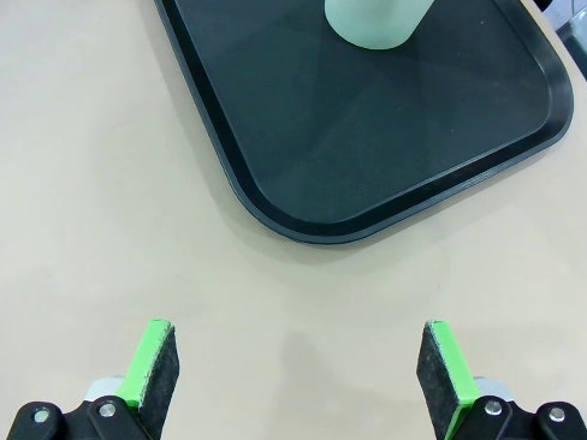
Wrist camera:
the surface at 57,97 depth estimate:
26.3 cm
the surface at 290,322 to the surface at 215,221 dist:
7.3 cm
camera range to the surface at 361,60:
27.9 cm
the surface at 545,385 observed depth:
24.5 cm
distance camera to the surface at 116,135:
26.0 cm
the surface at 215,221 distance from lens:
25.4 cm
